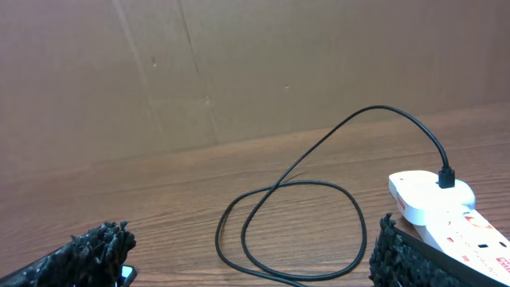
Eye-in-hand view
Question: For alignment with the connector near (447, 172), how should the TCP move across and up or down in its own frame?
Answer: 20.1 cm right; 6.8 cm down

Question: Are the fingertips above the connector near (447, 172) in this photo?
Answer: no

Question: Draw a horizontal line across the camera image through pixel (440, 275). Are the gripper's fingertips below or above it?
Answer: above

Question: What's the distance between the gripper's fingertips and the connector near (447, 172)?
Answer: 26.5 cm

